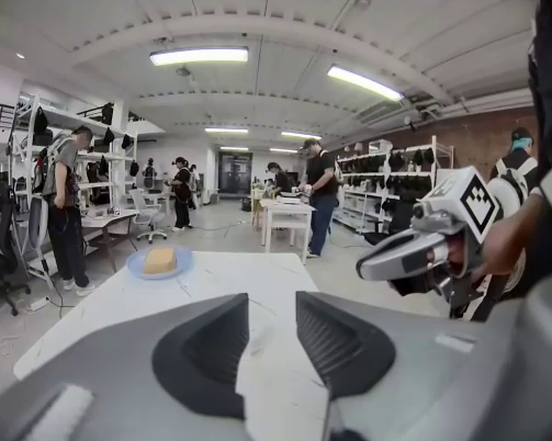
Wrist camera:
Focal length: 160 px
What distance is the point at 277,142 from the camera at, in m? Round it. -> It's 4.86 metres away.
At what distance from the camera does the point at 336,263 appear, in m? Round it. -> 2.31 metres, roughly.
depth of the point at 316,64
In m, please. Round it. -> The camera is 1.83 metres from the point at 316,64.
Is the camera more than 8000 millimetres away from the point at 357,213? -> No
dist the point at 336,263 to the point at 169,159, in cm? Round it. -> About 548 centimetres.
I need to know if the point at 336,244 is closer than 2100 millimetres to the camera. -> No
